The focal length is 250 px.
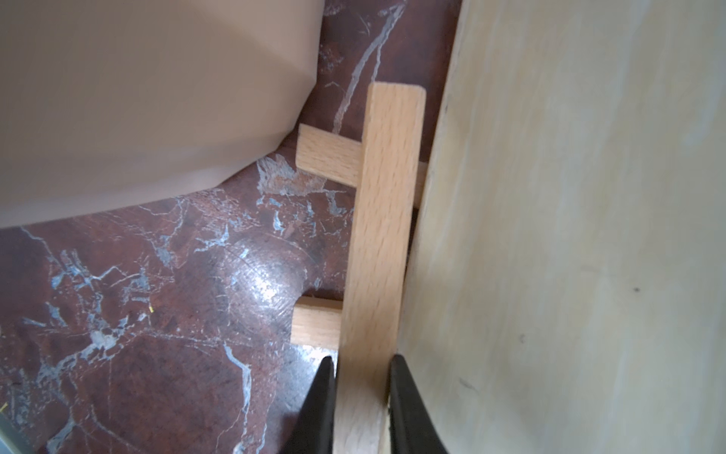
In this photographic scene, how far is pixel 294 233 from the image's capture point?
135 mm

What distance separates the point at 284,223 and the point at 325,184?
0.096 feet

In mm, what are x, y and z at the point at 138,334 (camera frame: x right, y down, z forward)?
(-123, 56, 140)

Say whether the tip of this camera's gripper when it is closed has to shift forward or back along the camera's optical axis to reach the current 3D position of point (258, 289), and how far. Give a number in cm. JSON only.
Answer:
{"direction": "forward", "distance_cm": 4.2}

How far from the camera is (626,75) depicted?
9.9 cm

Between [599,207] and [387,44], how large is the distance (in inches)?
4.61

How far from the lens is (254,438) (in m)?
0.144

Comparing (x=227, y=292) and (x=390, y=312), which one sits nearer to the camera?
(x=390, y=312)

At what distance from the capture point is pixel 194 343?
0.140 m

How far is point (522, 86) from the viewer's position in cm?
10.5

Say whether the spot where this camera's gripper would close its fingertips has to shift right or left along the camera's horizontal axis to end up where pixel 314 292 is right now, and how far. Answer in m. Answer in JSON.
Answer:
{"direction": "left", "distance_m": 0.025}

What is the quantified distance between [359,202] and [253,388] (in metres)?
0.123

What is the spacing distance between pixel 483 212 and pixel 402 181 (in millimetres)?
46

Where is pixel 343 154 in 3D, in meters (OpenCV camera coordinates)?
(-0.008, -0.032, 0.123)

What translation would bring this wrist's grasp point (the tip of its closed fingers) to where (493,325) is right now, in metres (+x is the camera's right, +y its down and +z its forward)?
(0.059, -0.009, 0.017)

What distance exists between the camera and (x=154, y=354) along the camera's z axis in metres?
0.141

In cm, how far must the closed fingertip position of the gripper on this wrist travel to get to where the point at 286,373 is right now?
6.7

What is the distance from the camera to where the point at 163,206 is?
0.135 m

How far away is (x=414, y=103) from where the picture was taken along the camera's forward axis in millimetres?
86

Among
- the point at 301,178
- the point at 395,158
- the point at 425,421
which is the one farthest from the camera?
the point at 301,178

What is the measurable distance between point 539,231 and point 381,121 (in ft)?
0.255

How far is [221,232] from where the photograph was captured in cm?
13.6

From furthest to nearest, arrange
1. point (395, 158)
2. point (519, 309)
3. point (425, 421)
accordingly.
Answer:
1. point (519, 309)
2. point (395, 158)
3. point (425, 421)

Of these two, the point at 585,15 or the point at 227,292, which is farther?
the point at 227,292

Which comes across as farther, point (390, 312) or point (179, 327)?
point (179, 327)

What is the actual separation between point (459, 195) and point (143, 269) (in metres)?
0.167

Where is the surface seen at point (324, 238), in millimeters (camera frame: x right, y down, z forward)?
(-19, 6, 135)
